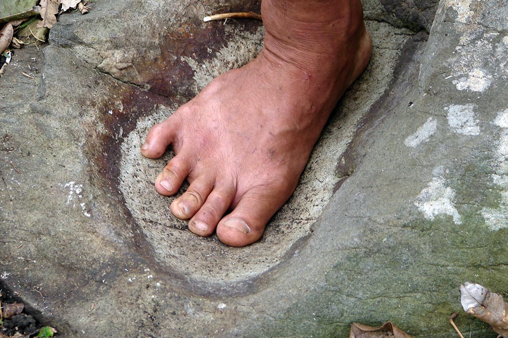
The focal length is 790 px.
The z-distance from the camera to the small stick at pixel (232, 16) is 24.2 inches.
